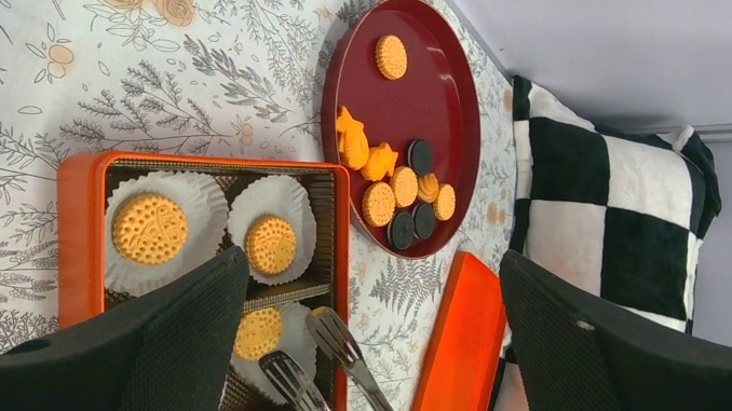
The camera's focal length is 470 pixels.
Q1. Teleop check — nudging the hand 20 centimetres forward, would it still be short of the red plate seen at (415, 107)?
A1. Yes

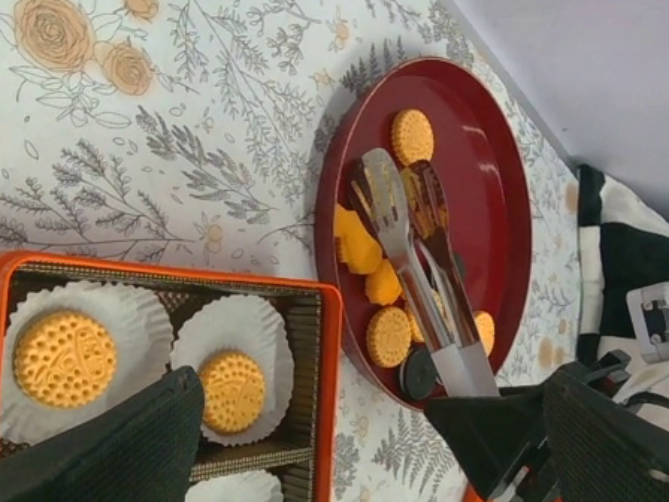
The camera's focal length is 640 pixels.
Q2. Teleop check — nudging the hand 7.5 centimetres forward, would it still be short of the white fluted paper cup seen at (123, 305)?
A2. Yes

